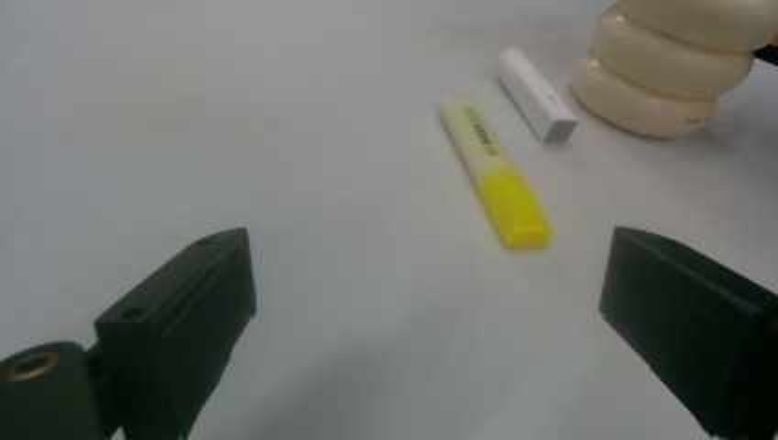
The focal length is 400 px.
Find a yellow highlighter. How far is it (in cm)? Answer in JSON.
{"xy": [514, 209], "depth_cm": 18.9}
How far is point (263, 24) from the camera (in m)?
0.31
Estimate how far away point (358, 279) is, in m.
0.17
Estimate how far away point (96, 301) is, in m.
0.14
